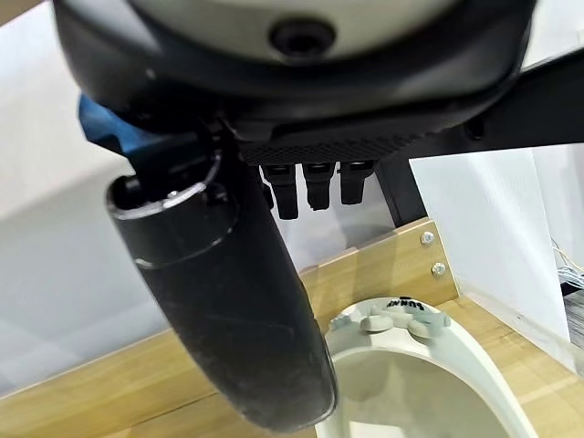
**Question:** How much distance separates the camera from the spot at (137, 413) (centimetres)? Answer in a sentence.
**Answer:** In camera coordinates, the spot at (137, 413) has a depth of 29.3 centimetres.

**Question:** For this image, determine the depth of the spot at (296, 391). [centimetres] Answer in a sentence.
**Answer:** Measured from the camera, the spot at (296, 391) is 8.9 centimetres away.

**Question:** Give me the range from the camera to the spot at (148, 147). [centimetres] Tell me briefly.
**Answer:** The depth of the spot at (148, 147) is 5.6 centimetres.

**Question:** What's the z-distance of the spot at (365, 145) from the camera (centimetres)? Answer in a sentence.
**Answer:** The range from the camera to the spot at (365, 145) is 7.4 centimetres.

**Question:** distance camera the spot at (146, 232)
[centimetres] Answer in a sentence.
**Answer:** From the viewpoint of this photo, the spot at (146, 232) is 5.4 centimetres away.

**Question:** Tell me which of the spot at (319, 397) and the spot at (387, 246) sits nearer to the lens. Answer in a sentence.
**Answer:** Of the spot at (319, 397) and the spot at (387, 246), the lower depth value goes to the spot at (319, 397).

